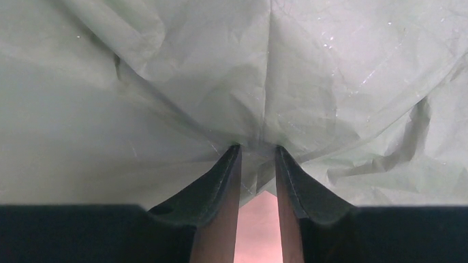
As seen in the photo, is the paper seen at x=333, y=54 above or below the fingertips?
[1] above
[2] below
1
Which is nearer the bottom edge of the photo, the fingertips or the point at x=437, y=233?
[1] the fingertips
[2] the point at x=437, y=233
2
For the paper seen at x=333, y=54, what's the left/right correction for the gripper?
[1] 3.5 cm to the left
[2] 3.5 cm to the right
2
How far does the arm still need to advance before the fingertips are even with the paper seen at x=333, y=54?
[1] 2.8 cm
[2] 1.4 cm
1
